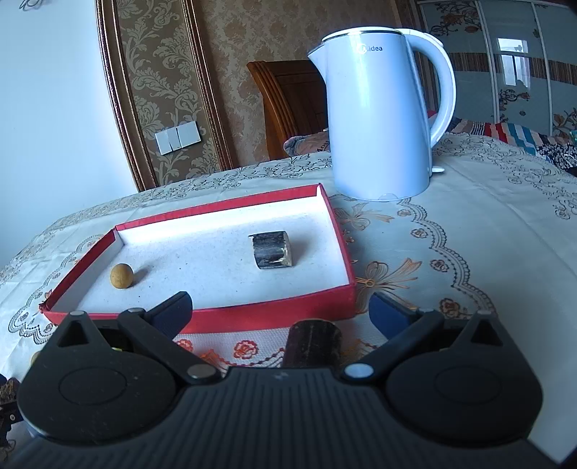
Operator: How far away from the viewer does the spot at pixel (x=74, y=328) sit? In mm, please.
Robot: around 65 mm
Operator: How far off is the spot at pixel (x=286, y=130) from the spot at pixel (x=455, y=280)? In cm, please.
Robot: around 109.4 cm
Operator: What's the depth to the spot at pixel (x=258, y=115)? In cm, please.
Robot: around 121.2 cm
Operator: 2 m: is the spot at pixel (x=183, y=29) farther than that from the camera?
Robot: no
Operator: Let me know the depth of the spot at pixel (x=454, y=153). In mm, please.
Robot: around 456 mm
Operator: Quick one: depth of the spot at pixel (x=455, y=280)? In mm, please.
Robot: around 182 mm
